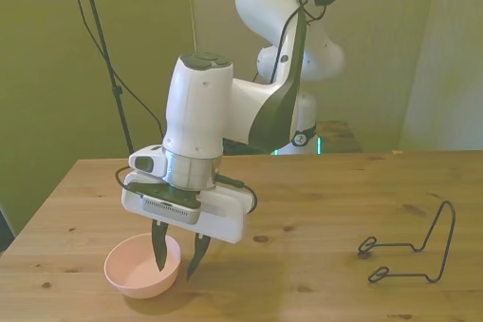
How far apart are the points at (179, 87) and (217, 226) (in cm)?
20.5
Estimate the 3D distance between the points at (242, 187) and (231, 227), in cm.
6.2
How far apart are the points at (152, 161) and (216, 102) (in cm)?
13.0
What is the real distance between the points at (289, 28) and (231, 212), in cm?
30.9
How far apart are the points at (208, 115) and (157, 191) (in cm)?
15.4
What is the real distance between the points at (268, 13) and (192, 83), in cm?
23.4
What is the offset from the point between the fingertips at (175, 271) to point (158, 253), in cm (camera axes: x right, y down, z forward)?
-2.3, -3.3, -1.7
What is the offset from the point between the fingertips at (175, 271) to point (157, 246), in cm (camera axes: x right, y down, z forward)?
-2.6, -4.5, -2.0
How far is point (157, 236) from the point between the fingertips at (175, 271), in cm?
7.0
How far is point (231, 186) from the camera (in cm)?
54.7
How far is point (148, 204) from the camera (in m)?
0.579
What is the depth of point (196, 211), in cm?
55.8
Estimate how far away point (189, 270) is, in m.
0.605
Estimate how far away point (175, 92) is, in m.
0.487
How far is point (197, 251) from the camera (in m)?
0.588
